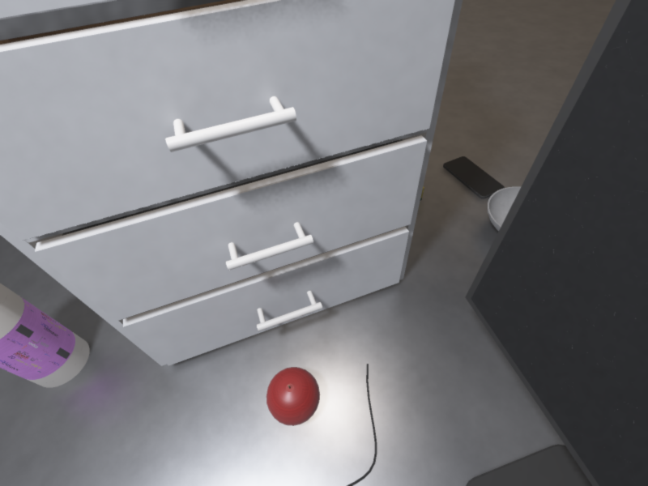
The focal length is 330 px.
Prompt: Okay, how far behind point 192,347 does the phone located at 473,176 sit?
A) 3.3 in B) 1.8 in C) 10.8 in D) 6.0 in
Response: C)

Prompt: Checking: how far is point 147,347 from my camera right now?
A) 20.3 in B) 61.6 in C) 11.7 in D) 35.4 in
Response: A)

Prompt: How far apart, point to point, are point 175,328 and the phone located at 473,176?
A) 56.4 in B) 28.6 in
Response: B)

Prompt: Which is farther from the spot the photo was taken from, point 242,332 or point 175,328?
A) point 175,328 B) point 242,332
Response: B)

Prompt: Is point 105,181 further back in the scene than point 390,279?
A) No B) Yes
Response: A)

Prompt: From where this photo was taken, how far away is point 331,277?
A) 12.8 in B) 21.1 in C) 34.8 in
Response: B)

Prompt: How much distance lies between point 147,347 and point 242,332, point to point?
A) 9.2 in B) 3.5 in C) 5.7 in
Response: C)

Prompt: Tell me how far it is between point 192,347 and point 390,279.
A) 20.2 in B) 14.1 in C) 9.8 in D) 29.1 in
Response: B)

